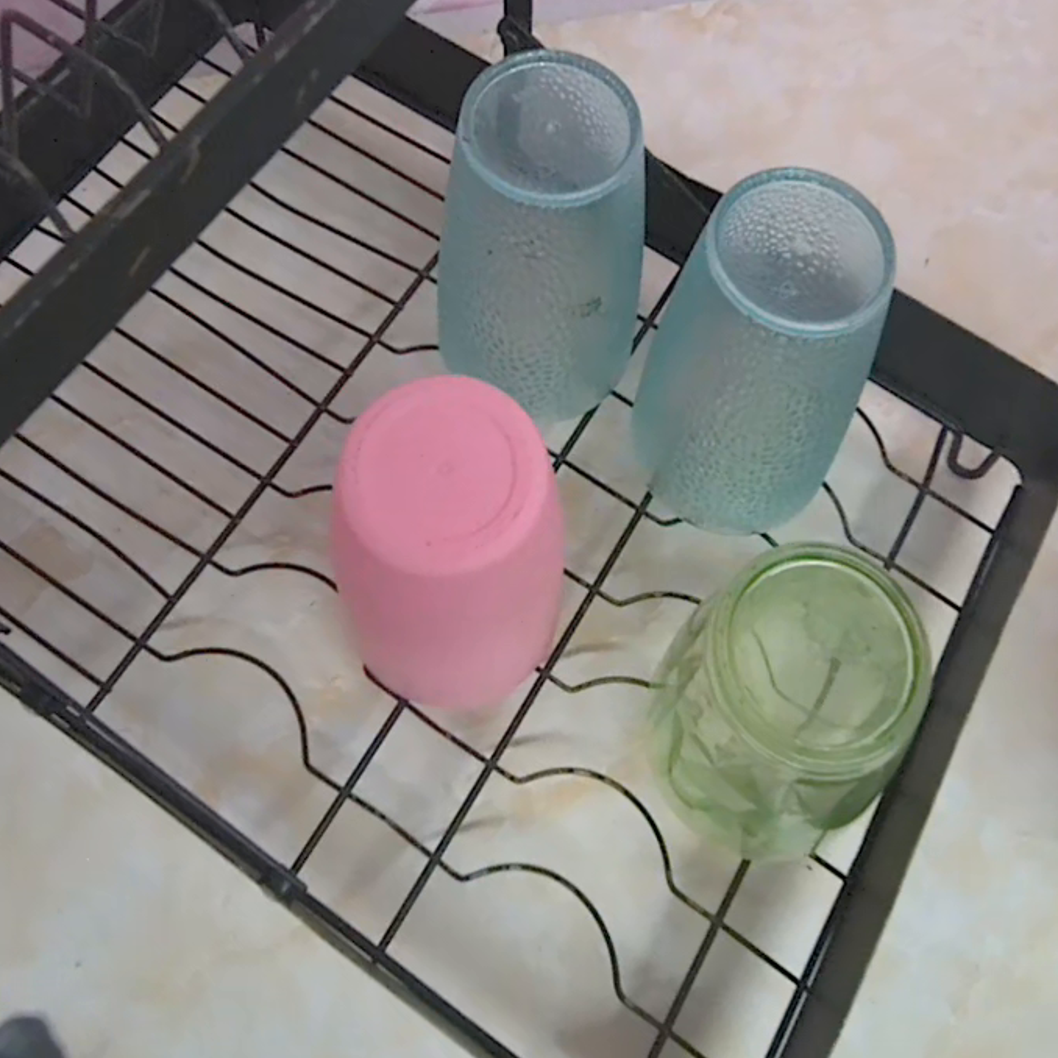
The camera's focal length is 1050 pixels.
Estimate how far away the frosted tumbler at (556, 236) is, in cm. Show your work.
Real size ≈ 6.4 cm
Edges: (446, 226), (641, 245)
Size in the image = √((641 - 446)² + (245 - 226)²) = 196 px
Distance from the camera = focal length · real size / size in the image = 1050 · 6.4 / 196 = 34.3 cm
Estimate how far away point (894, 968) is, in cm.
36.7
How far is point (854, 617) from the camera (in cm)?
29.7
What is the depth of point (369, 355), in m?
0.42
